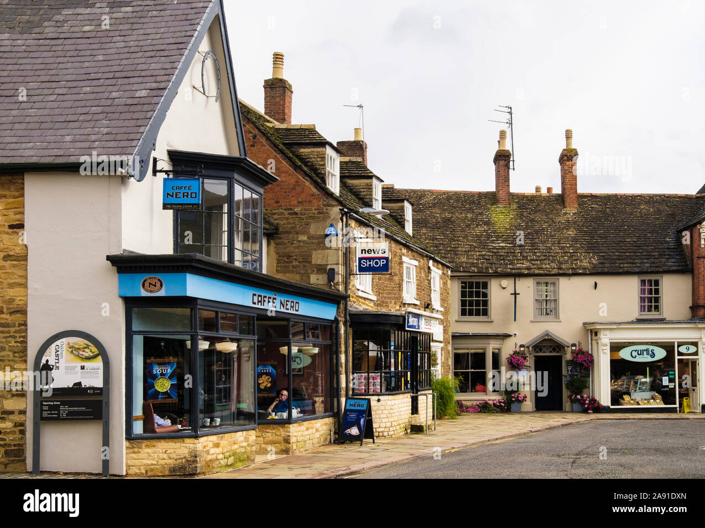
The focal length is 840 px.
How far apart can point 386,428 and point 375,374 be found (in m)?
1.42

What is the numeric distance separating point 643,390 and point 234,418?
2192 centimetres

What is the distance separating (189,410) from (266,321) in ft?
13.8

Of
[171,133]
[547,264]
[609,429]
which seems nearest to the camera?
[171,133]

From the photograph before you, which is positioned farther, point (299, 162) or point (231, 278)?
point (299, 162)

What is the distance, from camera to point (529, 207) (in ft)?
120

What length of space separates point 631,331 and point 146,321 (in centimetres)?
2328

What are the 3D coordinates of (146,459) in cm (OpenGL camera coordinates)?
(-314, -298, -1272)

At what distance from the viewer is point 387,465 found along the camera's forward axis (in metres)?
15.2

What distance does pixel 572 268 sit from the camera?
110 ft

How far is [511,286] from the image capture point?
33981 millimetres

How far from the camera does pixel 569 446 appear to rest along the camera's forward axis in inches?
721

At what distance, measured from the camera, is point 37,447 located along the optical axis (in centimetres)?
1267

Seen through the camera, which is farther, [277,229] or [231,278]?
[277,229]

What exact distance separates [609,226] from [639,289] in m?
3.34

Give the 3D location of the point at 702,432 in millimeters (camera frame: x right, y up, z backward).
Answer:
(9613, -4624, -22909)

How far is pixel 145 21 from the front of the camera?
1581 centimetres

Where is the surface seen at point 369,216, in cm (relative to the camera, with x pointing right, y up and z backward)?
(48, 133, -2350)

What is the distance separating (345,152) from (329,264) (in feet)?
39.2

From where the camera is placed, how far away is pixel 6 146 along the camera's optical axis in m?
13.5

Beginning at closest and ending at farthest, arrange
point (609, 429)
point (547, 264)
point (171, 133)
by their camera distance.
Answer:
point (171, 133) < point (609, 429) < point (547, 264)

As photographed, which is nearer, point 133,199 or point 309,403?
point 133,199

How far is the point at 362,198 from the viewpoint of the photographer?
25.9 metres
